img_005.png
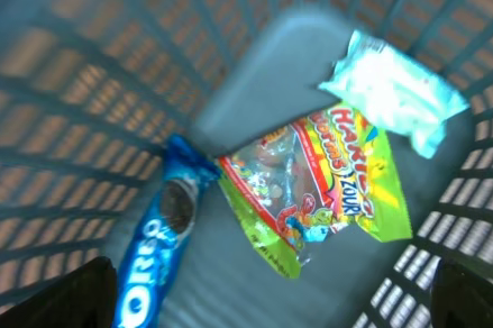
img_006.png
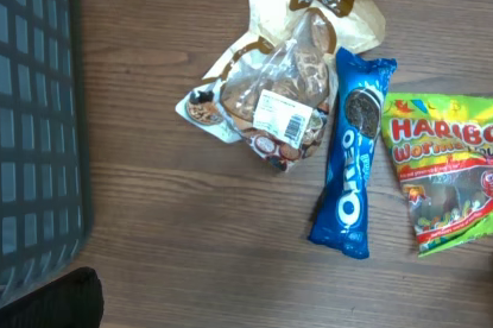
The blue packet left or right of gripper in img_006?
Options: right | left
right
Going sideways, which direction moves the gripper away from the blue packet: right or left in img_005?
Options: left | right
right
